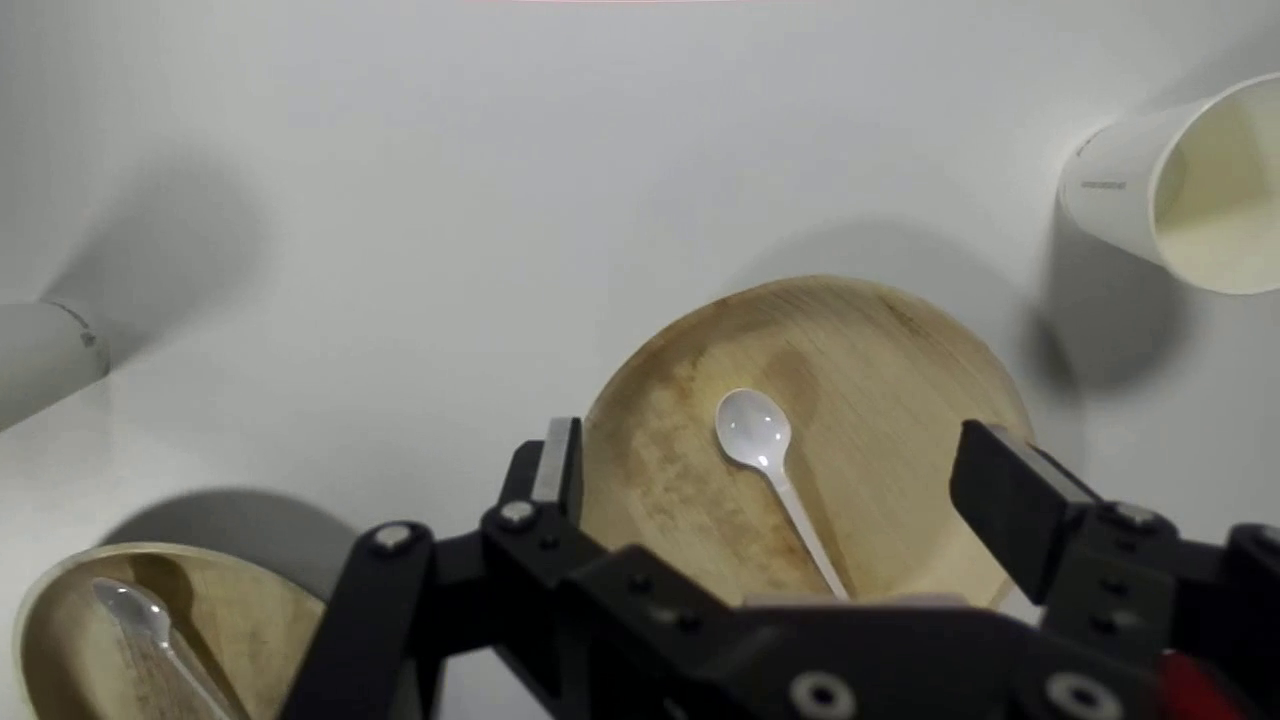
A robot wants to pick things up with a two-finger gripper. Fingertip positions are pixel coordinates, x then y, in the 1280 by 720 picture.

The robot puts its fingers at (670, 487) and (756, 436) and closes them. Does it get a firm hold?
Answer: No

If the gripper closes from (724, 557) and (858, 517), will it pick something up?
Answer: No

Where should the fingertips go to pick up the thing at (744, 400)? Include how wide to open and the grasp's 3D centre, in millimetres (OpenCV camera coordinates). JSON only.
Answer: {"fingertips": [[714, 459], [802, 406]], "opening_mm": 57, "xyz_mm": [64, 39, 401]}

